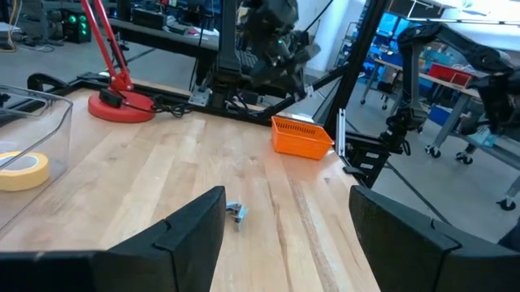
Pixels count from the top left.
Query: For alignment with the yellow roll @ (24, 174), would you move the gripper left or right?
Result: left
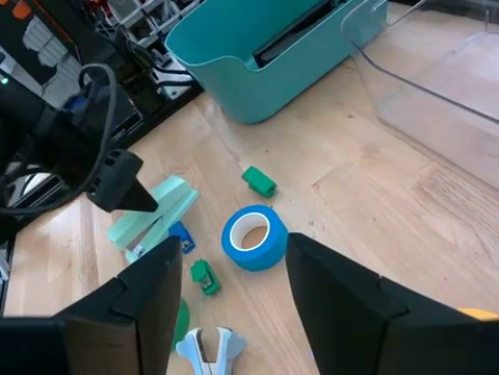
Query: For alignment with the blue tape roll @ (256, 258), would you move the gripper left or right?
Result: right
